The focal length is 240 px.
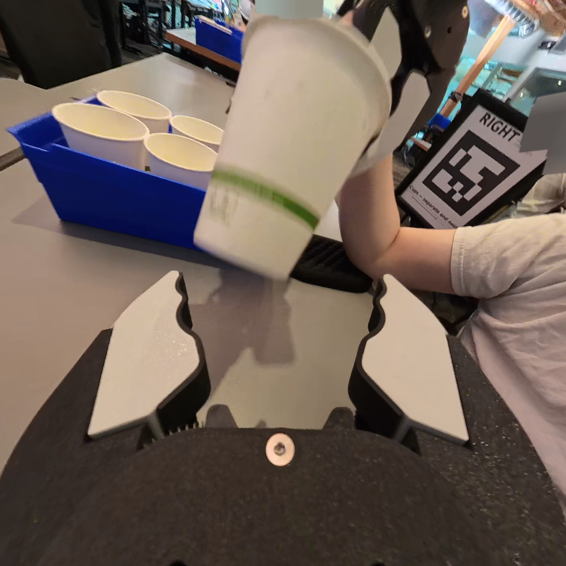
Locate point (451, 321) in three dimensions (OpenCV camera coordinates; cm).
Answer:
(127.3, 28.8, 179.4)

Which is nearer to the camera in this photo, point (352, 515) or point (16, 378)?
point (352, 515)

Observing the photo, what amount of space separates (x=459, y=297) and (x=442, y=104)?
16.198 feet

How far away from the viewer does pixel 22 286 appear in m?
0.230

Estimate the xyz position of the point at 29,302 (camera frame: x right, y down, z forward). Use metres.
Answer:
(-0.238, 0.018, 0.223)

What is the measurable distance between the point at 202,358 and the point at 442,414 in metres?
0.067

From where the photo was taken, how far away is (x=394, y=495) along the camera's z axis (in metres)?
0.043

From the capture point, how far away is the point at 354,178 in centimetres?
33.7

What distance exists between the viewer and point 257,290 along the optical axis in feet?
1.105

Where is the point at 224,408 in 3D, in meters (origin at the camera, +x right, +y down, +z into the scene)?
(-0.015, 0.032, 0.060)

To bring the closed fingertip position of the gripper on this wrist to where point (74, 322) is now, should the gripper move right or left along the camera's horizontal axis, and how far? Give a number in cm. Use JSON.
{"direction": "left", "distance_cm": 19.7}

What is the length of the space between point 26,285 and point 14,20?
0.989m

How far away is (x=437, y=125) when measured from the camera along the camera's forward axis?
12.612 feet

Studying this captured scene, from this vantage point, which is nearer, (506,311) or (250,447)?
(250,447)

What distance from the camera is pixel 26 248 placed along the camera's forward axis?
0.256 m

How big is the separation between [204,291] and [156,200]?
0.120m

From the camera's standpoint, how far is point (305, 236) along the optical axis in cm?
13.6

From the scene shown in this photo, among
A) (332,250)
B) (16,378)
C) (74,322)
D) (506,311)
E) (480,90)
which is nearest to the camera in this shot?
(16,378)

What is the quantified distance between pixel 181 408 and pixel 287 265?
3.59 inches

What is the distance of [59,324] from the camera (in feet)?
0.720

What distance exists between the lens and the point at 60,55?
80.0cm

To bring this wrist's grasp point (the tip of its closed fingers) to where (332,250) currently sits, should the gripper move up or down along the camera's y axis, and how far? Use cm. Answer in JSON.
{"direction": "up", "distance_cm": 5.5}

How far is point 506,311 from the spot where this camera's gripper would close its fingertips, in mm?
367

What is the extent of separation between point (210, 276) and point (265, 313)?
3.55 inches

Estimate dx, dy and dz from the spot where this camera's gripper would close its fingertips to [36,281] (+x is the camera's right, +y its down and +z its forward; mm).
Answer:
(-246, 7, 93)

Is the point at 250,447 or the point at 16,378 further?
the point at 16,378

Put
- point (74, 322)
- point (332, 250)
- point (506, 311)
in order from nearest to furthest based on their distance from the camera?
point (74, 322) < point (506, 311) < point (332, 250)
